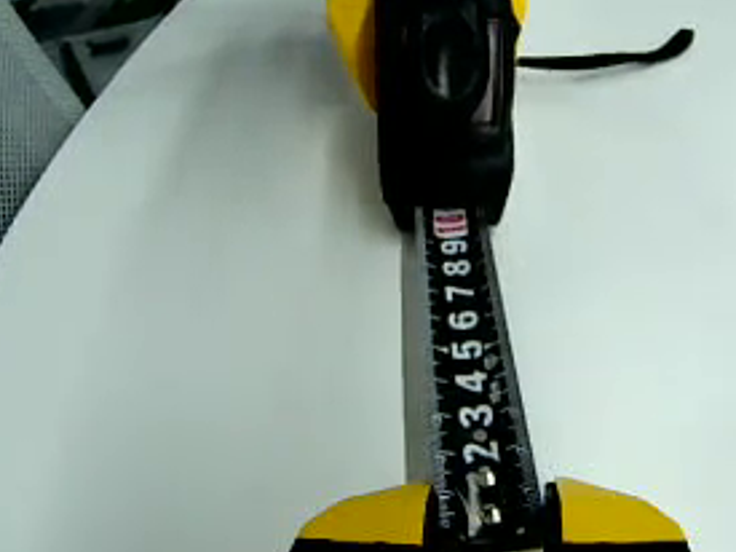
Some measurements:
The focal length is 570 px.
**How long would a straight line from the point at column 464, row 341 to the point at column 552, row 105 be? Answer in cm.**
About 15 centimetres.

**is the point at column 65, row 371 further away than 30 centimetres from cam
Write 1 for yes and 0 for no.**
0

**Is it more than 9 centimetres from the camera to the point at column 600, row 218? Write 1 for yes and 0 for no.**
1

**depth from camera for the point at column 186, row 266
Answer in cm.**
About 20 centimetres.

